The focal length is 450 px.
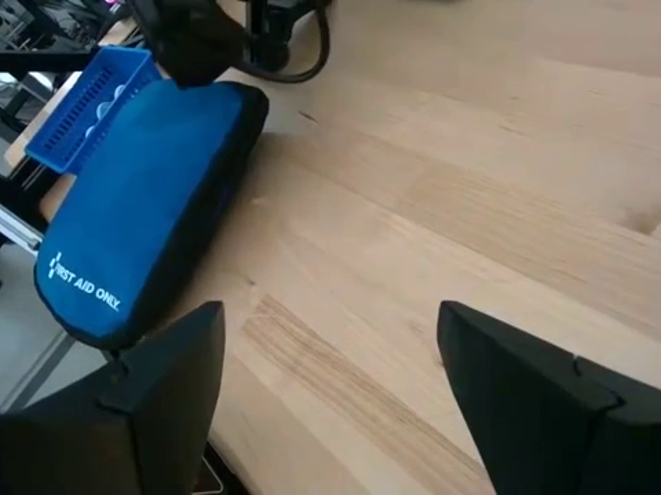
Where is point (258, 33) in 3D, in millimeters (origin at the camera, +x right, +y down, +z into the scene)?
(-67, -196, 402)

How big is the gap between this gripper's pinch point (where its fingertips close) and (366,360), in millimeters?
161

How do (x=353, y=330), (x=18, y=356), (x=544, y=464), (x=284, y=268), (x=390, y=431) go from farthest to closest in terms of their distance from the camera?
(x=18, y=356) → (x=284, y=268) → (x=353, y=330) → (x=390, y=431) → (x=544, y=464)

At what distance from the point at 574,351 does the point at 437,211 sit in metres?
0.110

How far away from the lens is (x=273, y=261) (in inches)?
12.73

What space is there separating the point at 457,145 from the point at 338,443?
0.202 m

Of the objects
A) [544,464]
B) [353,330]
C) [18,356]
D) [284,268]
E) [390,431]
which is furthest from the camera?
[18,356]

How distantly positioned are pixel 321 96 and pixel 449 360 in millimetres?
319

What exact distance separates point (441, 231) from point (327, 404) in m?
0.125

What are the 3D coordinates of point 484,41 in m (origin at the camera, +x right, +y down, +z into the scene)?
(0.111, -0.150, 0.333)

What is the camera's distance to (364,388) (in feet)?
0.840

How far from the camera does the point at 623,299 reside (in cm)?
22.5

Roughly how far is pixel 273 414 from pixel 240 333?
63mm

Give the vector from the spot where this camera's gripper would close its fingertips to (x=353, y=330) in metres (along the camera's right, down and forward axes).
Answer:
(0.011, 0.033, 0.165)

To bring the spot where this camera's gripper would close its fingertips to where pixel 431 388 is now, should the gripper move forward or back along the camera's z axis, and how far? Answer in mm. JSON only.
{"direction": "forward", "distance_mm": 132}

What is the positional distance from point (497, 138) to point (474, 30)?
104mm

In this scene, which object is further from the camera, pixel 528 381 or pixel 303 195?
pixel 303 195

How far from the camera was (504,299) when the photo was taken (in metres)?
0.247

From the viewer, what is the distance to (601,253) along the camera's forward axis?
0.238 metres

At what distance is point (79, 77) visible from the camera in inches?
18.92

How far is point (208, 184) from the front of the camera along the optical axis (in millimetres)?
323

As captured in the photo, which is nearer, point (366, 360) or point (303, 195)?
point (366, 360)

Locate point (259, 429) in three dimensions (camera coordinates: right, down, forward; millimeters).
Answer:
(-44, 112, 271)

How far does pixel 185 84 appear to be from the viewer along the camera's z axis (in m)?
0.342

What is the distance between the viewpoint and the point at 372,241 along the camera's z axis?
0.973ft

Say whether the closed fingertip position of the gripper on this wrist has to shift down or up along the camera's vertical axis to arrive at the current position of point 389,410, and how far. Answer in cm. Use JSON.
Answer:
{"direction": "down", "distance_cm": 7.1}

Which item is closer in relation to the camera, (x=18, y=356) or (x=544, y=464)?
(x=544, y=464)
